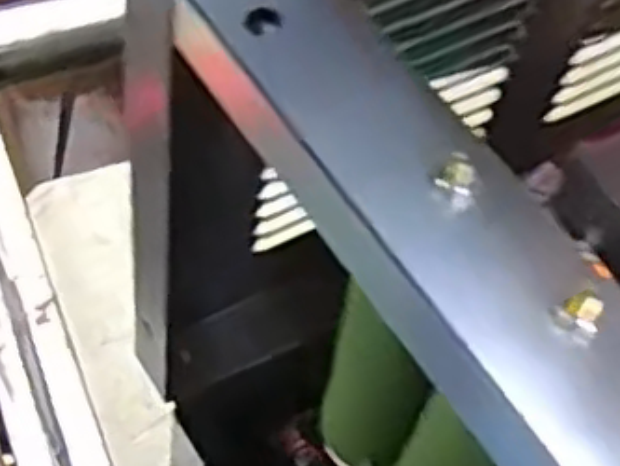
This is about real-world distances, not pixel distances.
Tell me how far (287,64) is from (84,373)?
294 millimetres

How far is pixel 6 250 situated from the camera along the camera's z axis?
534 millimetres

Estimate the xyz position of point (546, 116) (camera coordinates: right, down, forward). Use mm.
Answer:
(89, -44, 428)

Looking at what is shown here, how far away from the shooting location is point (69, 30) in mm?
658

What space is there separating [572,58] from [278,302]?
0.454 feet

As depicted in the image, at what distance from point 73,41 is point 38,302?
215 mm

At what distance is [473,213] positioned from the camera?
0.706 feet

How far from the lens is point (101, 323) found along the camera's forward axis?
0.51 m

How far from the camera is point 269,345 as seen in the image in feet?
1.29

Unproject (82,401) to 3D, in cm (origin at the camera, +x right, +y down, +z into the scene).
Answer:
(-10.6, 7.9, 48.4)

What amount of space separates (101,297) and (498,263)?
1.107 ft

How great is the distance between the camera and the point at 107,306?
513mm

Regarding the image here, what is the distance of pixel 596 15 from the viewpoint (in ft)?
1.27

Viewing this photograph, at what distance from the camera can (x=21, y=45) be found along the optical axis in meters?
0.65

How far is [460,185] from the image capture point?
0.704 feet

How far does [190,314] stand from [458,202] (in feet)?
0.64

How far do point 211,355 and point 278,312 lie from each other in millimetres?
31

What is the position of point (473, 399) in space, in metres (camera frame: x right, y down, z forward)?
(0.027, 0.028, 0.179)
